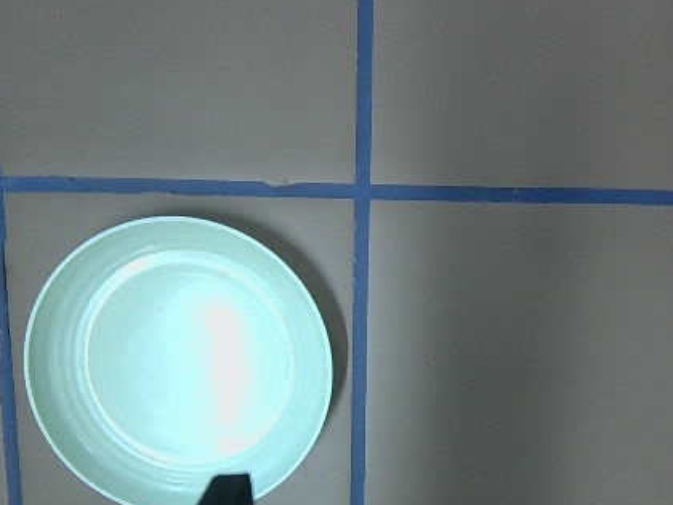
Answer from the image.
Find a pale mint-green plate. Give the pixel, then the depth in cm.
(178, 361), 50.2 centimeters

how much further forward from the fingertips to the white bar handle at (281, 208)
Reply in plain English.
I don't see any white bar handle in this image.

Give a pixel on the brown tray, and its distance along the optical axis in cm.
This image doesn't seem to have a brown tray in it.

